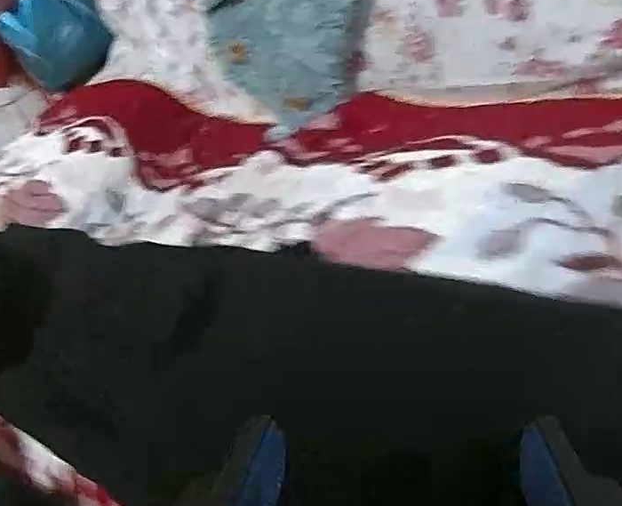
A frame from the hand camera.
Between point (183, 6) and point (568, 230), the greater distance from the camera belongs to point (183, 6).
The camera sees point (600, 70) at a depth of 36.1 centimetres.
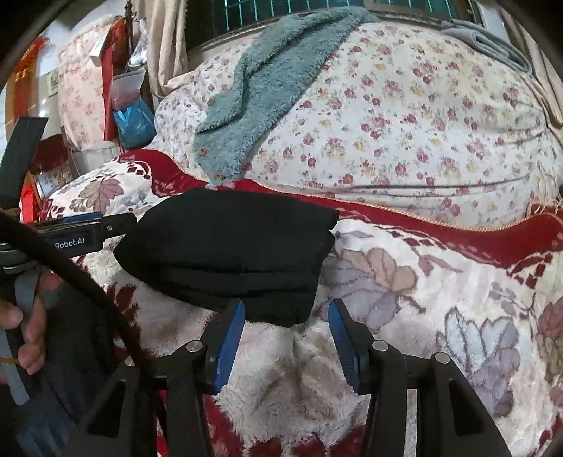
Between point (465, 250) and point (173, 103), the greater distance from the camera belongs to point (173, 103).
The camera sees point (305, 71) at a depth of 40.8 centimetres.
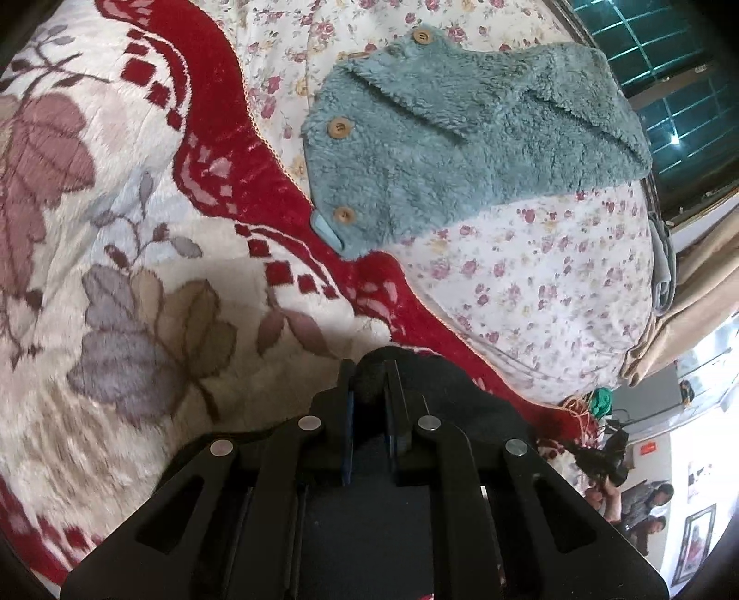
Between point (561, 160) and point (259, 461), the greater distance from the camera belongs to point (561, 160).
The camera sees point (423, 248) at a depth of 39.3 centimetres.
